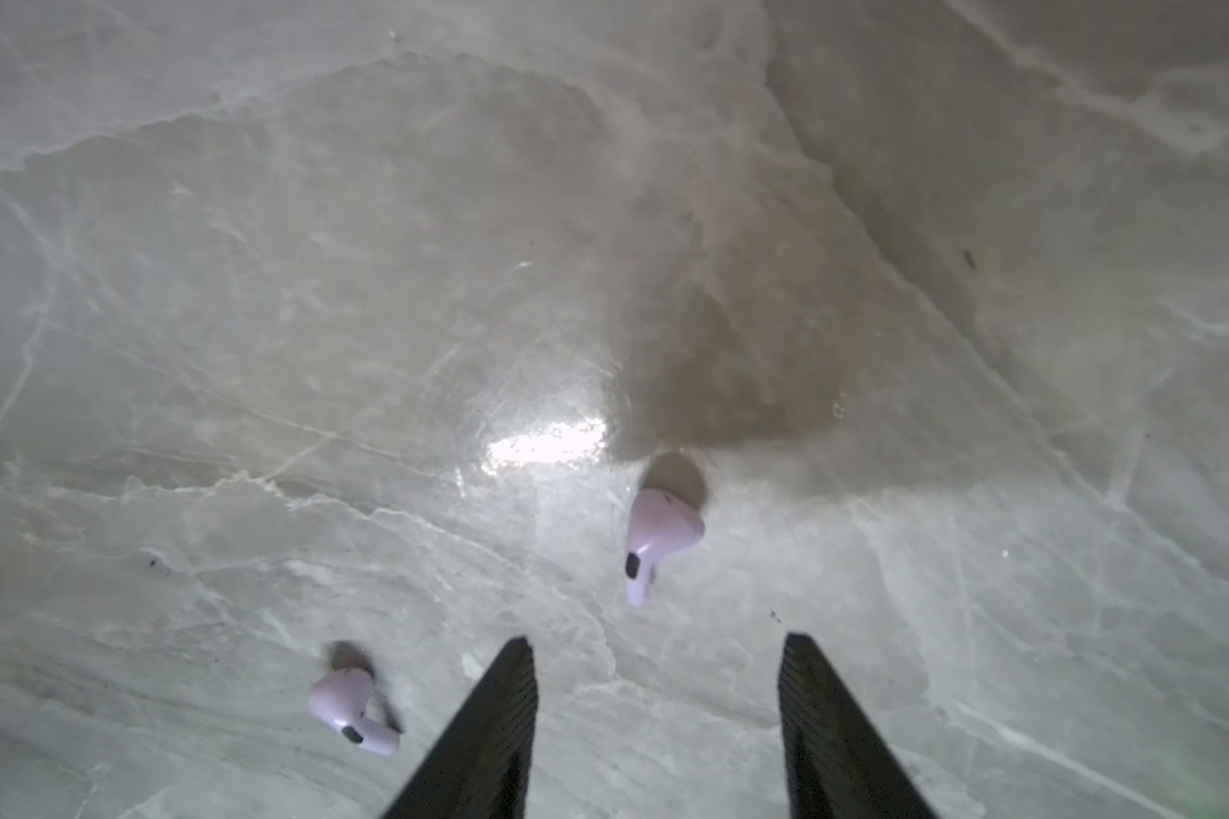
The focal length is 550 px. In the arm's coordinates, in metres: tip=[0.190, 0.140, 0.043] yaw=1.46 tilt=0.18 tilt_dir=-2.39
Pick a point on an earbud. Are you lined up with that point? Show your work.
Earbud: at (340, 696)
Where the gripper would land: (669, 552)
Error right in the image ≈ -0.089 m
Error up in the image ≈ -0.052 m
Image right, in the arm's axes = (cos(yaw), sin(yaw)) = (cos(1.46), sin(1.46)) = (0.111, 0.994)
Image up, in the arm's axes = (-sin(yaw), cos(yaw)) = (-0.994, 0.111)
Move = error right · image right + error up · image up = -0.089 · (0.111, 0.994) + (-0.052) · (-0.994, 0.111) = (0.042, -0.094) m
Target = tip + move = (0.190, 0.140) + (0.042, -0.094) = (0.232, 0.046) m
Length of the move = √(0.042² + (-0.094)²) = 0.103 m
Lined up (within 0.02 m)? 0.103 ≥ 0.02, so no
